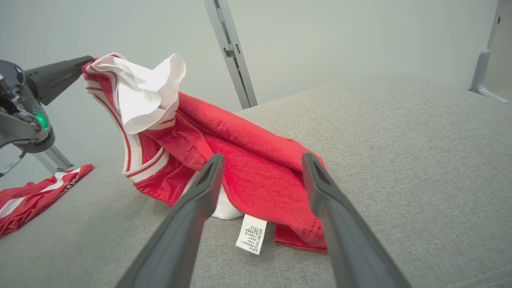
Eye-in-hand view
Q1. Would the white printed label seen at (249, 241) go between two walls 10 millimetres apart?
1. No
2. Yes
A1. 1. No

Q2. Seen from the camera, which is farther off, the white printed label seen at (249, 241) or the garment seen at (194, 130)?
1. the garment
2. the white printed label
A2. 1. the garment

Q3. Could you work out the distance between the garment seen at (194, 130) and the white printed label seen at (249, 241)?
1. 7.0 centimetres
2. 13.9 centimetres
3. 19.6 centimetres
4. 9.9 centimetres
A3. 2. 13.9 centimetres

